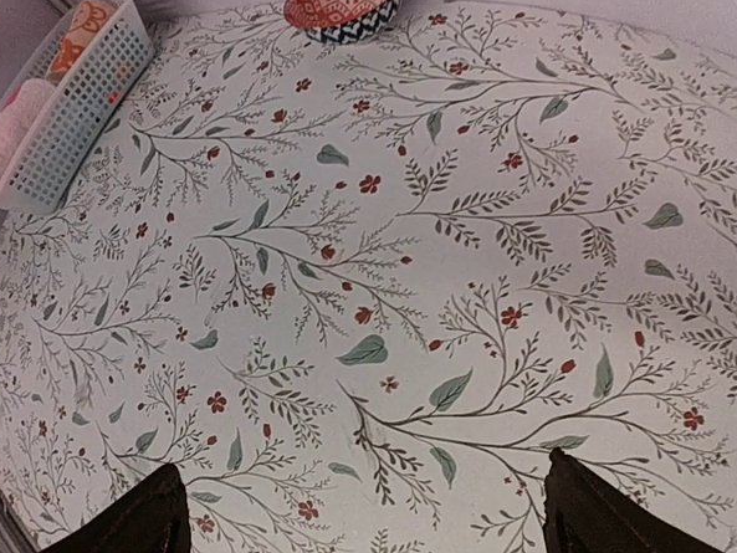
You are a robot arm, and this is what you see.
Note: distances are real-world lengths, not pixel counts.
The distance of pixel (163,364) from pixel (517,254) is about 11.3 inches.
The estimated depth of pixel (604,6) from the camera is 11.4 inches.
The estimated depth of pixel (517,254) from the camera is 10.4 inches.
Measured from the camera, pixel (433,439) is 9.6 inches away.
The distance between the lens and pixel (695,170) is 9.5 inches.
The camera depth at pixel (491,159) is 11.5 inches.
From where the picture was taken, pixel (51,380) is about 14.2 inches away.
